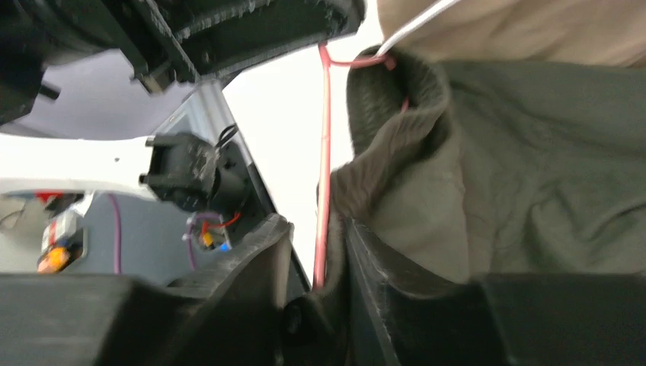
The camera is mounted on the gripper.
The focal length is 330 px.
> If you stretched a string from the point at (596, 154) straight to the point at (25, 313), how long would it be? [cm]
Around 35.5 cm.
> From this vantage point, how far off is the point at (25, 313)? [cm]
3.1 cm.
> Say which is more distant from the camera: the point at (225, 91) or the point at (577, 121).
My answer is the point at (225, 91).
